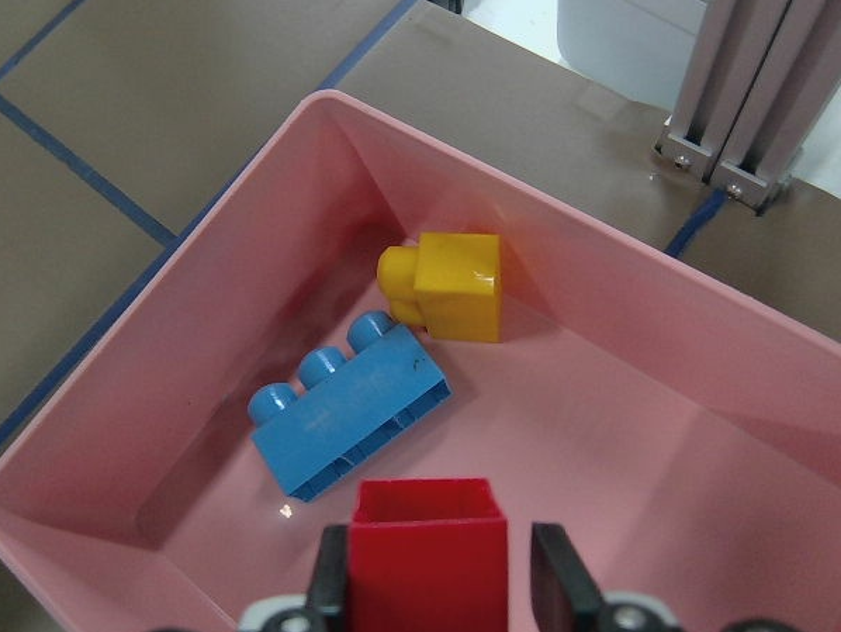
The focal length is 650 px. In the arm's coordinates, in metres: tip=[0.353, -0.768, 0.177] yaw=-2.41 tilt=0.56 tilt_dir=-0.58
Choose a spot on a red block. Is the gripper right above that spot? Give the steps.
Red block: at (426, 566)
Going straight down, the gripper lands at: (442, 562)
Gap right in the picture ≈ 0.001 m
Gap up in the picture ≈ -0.003 m
Picture right, in the arm's axes = (cos(yaw), sin(yaw)) = (cos(-2.41), sin(-2.41)) = (-0.744, -0.668)
Picture up, in the arm's axes = (-sin(yaw), cos(yaw)) = (0.668, -0.744)
Move = gap right × picture right + gap up × picture up = 0.001 × (-0.744, -0.668) + (-0.003) × (0.668, -0.744) = (-0.003, 0.002) m
New position = tip + move = (0.353, -0.768) + (-0.003, 0.002) = (0.350, -0.766) m
Distance to move = √((-0.003)² + 0.002²) = 0.004 m
Lined up (within 0.02 m)? 0.004 < 0.02, so yes
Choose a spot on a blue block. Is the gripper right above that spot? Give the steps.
Blue block: at (350, 418)
Going straight down, the gripper lands at: (442, 562)
Gap right in the picture ≈ -0.055 m
Gap up in the picture ≈ 0.078 m
Picture right, in the arm's axes = (cos(yaw), sin(yaw)) = (cos(-2.41), sin(-2.41)) = (-0.744, -0.668)
Picture up, in the arm's axes = (-sin(yaw), cos(yaw)) = (0.668, -0.744)
Move = gap right × picture right + gap up × picture up = -0.055 × (-0.744, -0.668) + 0.078 × (0.668, -0.744) = (0.093, -0.021) m
New position = tip + move = (0.353, -0.768) + (0.093, -0.021) = (0.446, -0.789) m
Distance to move = √(0.093² + (-0.021)²) = 0.095 m
Lined up (within 0.02 m)? 0.095 ≥ 0.02, so no
